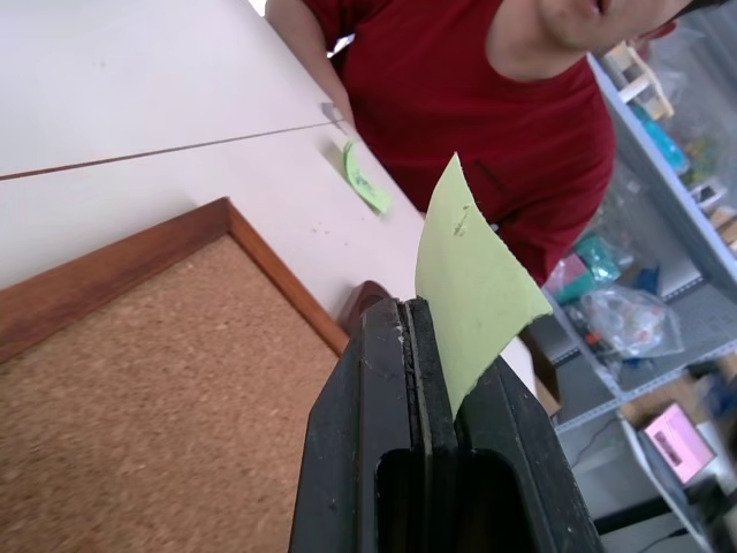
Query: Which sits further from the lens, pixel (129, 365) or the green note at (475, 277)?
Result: Pixel (129, 365) is farther.
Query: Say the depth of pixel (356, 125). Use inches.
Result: I'd say 26.5 in.
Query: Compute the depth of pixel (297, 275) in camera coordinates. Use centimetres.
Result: Approximately 27.8 cm.
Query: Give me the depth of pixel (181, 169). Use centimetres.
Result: 24.6 cm, roughly.
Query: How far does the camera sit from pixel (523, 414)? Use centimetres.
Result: 6.4 cm.
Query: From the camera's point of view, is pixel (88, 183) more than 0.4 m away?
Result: No.
